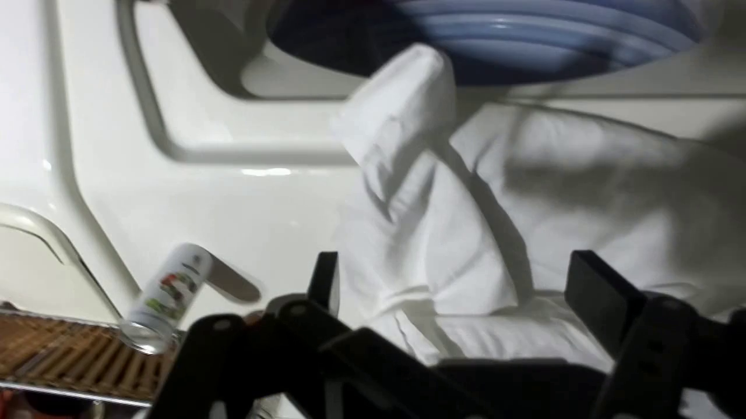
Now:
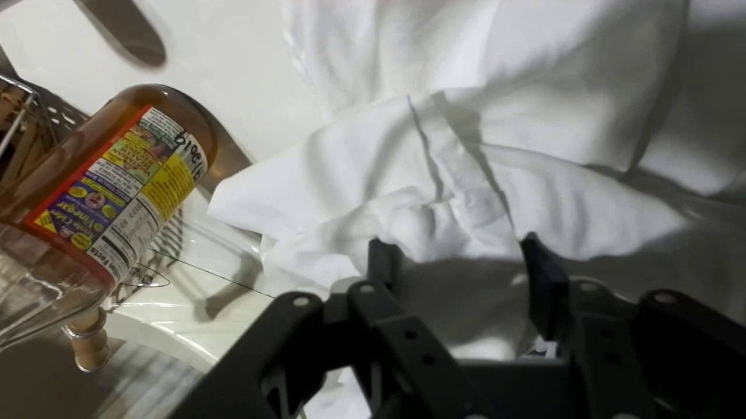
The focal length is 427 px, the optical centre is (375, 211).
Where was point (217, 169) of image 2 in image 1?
hidden
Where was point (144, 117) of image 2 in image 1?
hidden
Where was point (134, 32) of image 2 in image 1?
[242, 290]
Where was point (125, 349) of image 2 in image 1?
out of view
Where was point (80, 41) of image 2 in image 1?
[209, 301]
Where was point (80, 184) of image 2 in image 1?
hidden
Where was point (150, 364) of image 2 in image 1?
out of view
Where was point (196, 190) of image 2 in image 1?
hidden
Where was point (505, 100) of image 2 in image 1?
[446, 288]
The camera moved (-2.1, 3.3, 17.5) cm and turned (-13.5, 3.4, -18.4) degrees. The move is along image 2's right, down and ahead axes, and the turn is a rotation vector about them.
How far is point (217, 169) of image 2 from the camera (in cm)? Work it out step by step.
Same point in image 1: hidden, so can't triangulate
Depth by eye ≈ 32.7 cm
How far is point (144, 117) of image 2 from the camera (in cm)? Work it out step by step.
Same point in image 1: hidden, so can't triangulate
Depth by eye ≈ 25.0 cm
